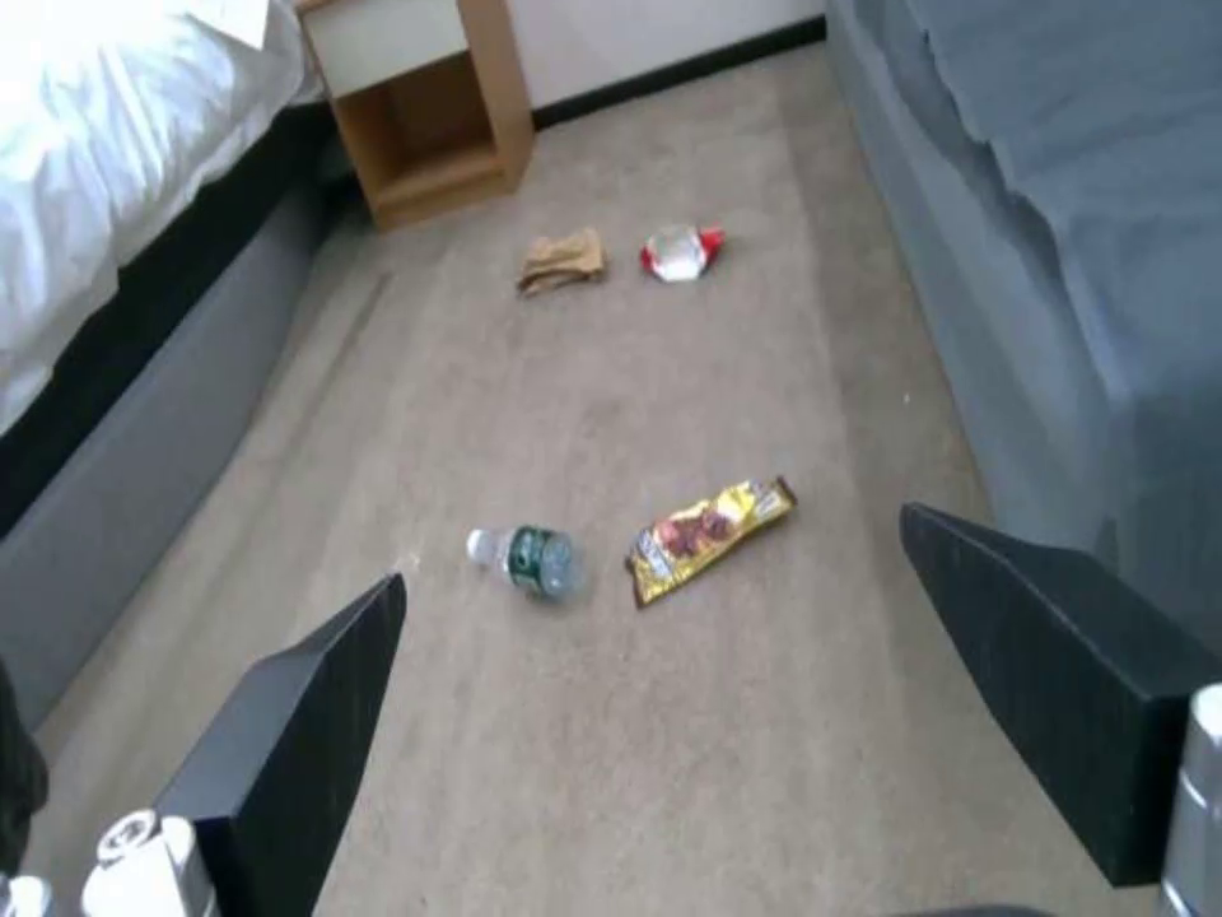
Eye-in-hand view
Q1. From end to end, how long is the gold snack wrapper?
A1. close to 202 millimeters

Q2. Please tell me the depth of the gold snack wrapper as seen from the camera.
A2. 738 millimeters or so.

